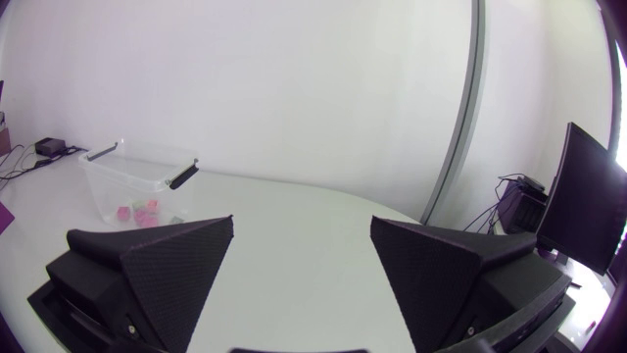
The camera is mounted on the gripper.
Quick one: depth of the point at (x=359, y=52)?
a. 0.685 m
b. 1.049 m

a

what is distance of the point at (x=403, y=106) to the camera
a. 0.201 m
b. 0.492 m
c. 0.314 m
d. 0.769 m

d

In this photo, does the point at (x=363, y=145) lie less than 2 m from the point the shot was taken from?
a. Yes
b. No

a

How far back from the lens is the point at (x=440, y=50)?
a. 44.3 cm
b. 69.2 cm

b

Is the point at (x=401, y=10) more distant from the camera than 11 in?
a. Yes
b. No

a

